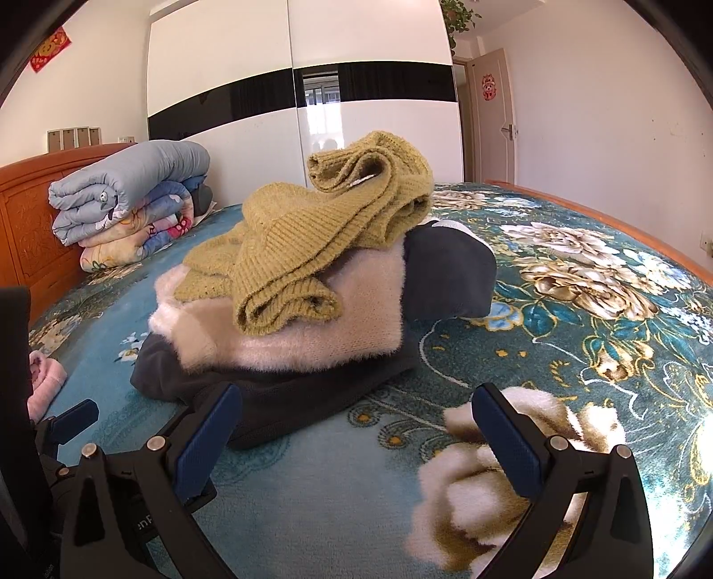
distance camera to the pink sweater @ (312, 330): 190 millimetres
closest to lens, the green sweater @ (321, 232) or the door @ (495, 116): The green sweater
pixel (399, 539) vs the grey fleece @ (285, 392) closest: Pixel (399, 539)
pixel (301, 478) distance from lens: 138 millimetres
